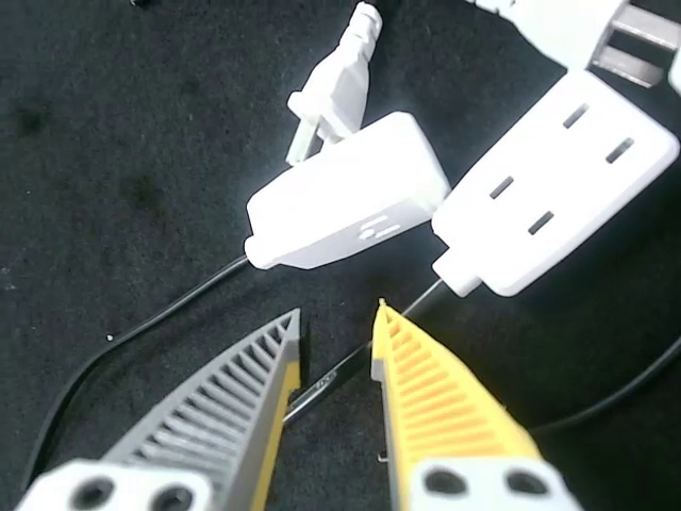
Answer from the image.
| the surface at 557,22 observed depth | 5 inches |
| deeper object, the surface at 66,345 vs the surface at 510,174 | the surface at 66,345 |
| the surface at 620,40 z distance from camera | 5 inches |
| camera depth of the surface at 15,311 | 7 inches |
| the surface at 293,243 camera distance | 5 inches |
| the surface at 568,192 distance from lens | 4 inches |
| dist the surface at 15,311 to the surface at 557,22 | 8 inches |
